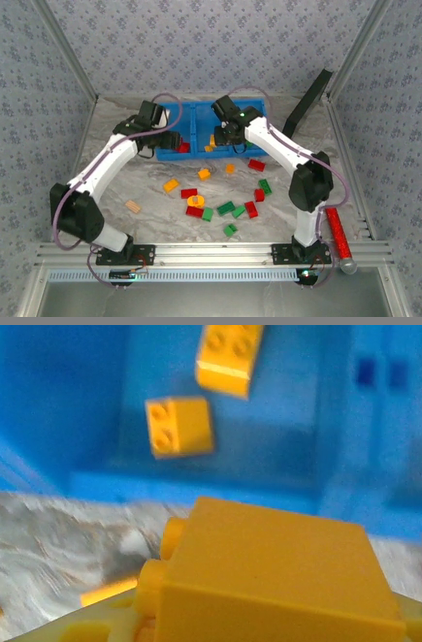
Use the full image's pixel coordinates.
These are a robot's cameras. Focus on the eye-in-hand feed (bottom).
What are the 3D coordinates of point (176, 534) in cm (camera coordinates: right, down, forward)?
(-0.6, 1.0, 7.5)

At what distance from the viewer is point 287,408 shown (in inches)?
9.10

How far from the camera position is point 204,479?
0.208m

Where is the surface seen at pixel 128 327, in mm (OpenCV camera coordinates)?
(-53, -101, 245)

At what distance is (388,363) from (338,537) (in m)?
0.075

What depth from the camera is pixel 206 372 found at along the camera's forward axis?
223 mm

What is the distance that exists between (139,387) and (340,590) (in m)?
0.216

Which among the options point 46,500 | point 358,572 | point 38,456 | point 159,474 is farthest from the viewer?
point 46,500

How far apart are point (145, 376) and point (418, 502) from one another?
18.0cm

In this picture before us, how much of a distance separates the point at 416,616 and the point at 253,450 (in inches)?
6.93

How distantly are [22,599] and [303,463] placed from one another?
0.217 meters

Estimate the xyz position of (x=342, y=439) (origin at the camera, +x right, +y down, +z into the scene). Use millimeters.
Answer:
(44, -15, 123)

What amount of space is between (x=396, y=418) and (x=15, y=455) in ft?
0.498

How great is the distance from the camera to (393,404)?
0.118m

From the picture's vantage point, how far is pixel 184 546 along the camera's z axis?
65mm

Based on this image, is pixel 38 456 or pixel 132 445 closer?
pixel 38 456

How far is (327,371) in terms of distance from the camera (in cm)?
20.5

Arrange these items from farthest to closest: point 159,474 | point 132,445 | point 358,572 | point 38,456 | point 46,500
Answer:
1. point 46,500
2. point 132,445
3. point 159,474
4. point 38,456
5. point 358,572

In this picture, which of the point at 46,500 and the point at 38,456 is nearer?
the point at 38,456

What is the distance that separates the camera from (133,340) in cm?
24.7

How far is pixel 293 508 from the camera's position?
18.3 cm

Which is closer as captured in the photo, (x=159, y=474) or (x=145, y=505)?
(x=159, y=474)

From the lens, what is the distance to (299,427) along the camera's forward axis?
0.230 meters
